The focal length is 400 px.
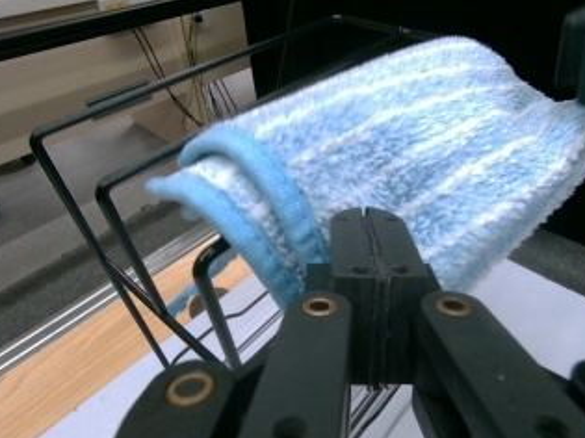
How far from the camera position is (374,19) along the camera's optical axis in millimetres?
1242

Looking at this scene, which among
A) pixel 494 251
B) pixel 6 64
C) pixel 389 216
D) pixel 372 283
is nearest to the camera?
pixel 372 283

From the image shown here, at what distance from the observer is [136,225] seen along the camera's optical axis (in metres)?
1.46

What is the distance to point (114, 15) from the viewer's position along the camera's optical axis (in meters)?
0.90

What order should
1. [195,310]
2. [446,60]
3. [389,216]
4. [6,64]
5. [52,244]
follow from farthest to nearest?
1. [52,244]
2. [6,64]
3. [195,310]
4. [446,60]
5. [389,216]

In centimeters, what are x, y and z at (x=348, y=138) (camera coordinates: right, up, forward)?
(2.0, 2.8, 13.9)

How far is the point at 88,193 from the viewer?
1.61 meters

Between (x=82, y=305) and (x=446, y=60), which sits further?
(x=82, y=305)

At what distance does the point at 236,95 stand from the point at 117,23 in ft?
2.97

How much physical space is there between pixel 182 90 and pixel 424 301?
5.134ft

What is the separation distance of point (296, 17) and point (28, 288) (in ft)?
3.79

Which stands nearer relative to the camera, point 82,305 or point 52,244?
point 82,305

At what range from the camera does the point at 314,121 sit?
13.8cm

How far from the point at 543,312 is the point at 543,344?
39 millimetres

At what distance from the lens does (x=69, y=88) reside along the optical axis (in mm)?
1238

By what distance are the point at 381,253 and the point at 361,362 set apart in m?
0.02

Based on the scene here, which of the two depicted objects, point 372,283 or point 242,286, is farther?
point 242,286

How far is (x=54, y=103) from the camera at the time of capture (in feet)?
4.03

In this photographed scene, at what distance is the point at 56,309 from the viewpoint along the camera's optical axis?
1.22 meters

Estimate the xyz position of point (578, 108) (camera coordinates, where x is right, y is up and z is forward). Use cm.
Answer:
(11.1, 4.3, 14.8)

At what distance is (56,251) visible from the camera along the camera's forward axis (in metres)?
1.39

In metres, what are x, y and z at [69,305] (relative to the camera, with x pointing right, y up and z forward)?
(-0.645, -0.251, 1.218)

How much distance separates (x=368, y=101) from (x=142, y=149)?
185.2cm
